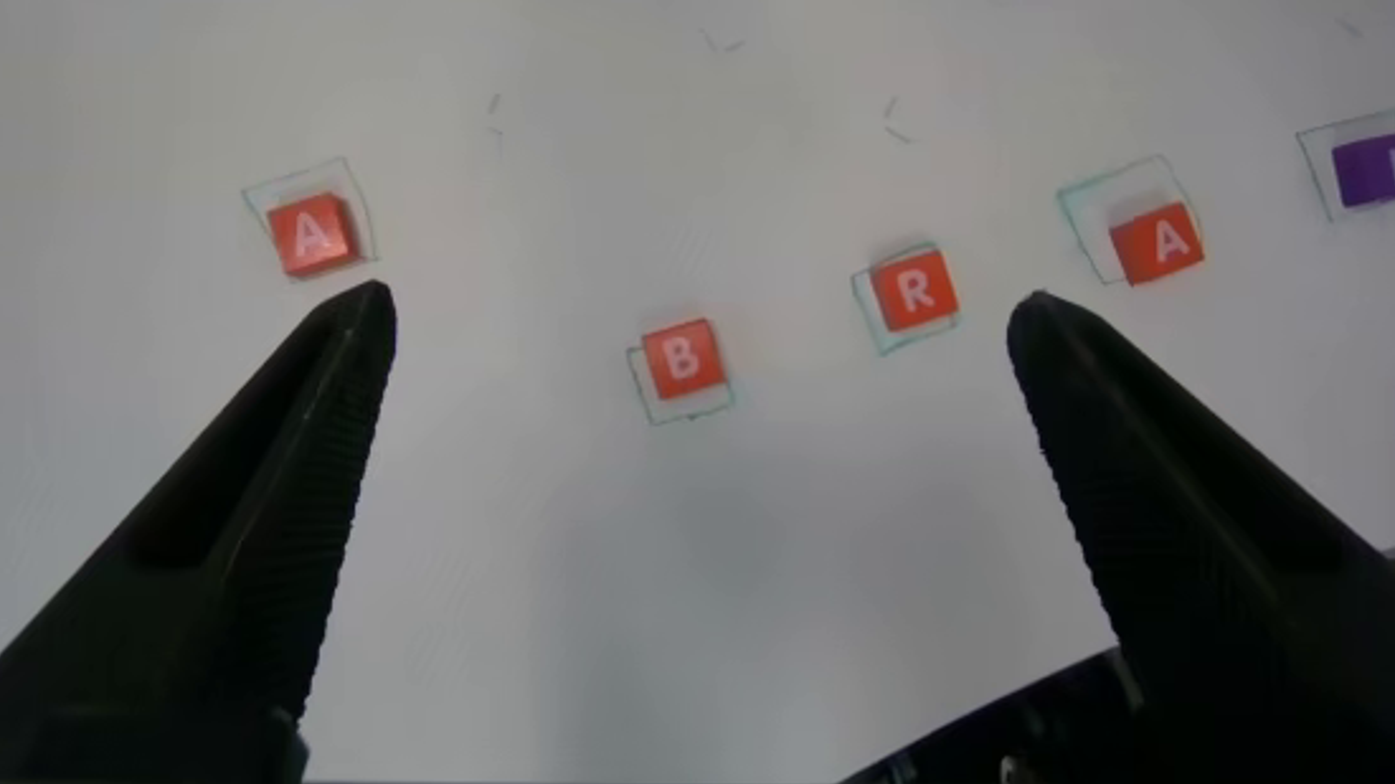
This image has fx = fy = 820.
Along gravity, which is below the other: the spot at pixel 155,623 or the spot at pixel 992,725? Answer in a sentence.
The spot at pixel 992,725 is lower.
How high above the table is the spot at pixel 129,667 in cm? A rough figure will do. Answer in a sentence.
Its height is 30 cm.
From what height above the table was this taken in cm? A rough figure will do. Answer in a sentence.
It's 37 cm up.
